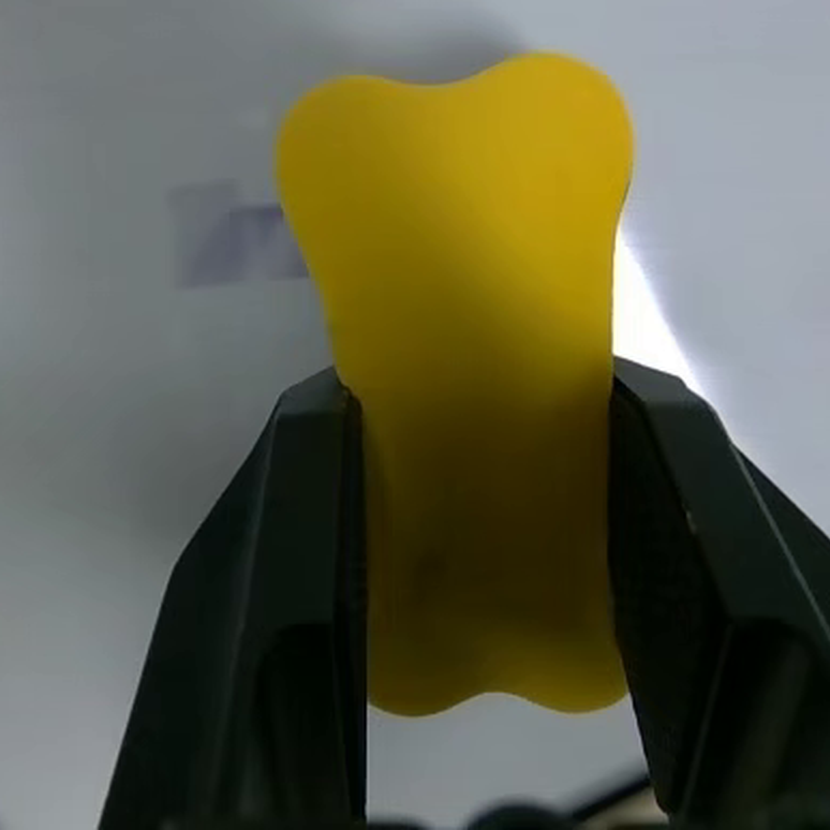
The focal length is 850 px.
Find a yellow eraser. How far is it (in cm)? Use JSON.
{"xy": [455, 206], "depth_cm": 8.2}
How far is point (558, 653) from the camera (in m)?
0.087
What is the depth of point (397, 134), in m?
0.081
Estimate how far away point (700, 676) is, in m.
0.064
